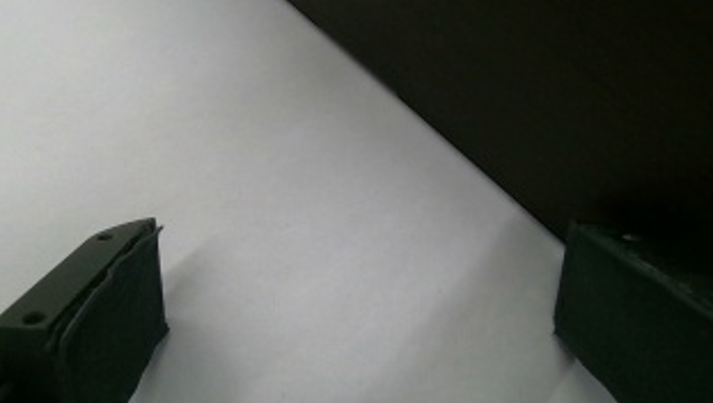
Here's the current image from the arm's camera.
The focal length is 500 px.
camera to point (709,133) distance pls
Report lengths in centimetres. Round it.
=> 7
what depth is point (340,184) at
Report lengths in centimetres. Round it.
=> 12
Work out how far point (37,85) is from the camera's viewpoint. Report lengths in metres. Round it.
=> 0.12
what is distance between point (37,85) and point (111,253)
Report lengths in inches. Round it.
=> 3
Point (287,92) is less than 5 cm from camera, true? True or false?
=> false
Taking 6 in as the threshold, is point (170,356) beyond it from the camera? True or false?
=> false
